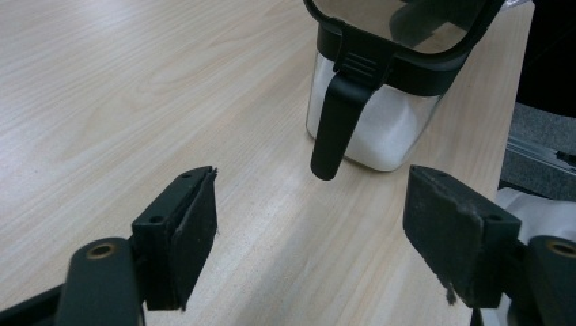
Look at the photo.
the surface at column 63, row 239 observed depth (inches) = 6
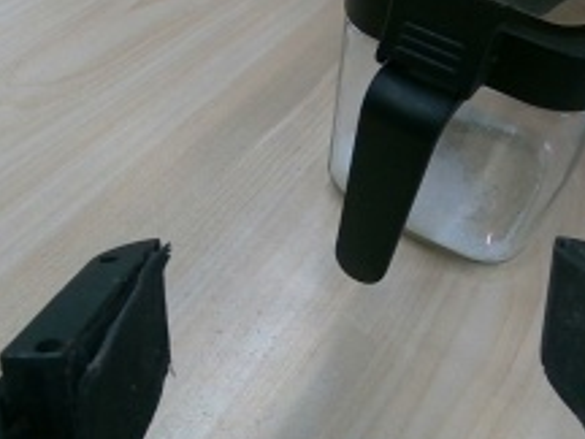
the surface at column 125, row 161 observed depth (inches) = 8
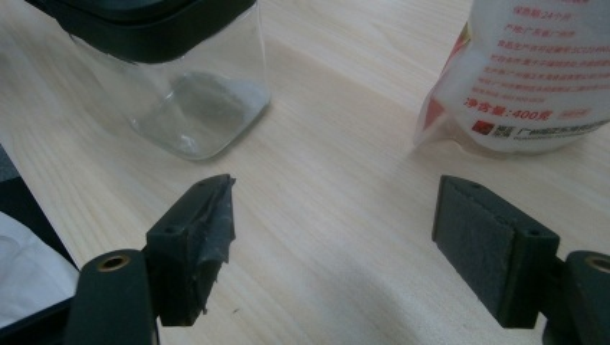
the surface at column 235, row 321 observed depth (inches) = 5
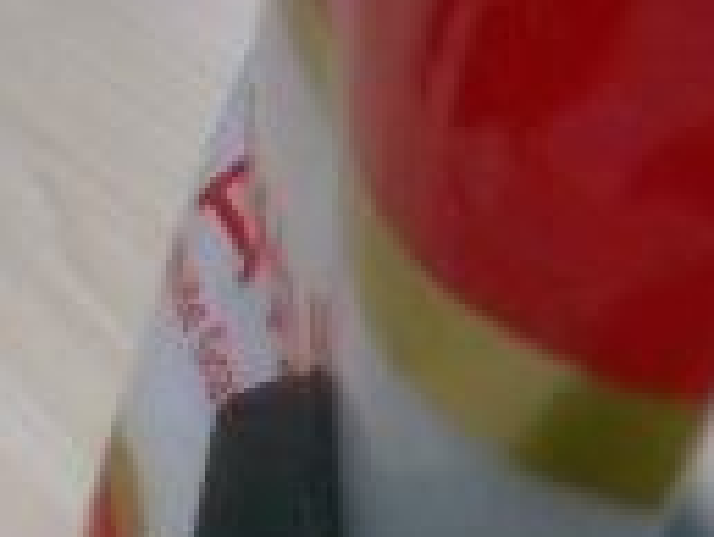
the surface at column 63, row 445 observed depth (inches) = 10
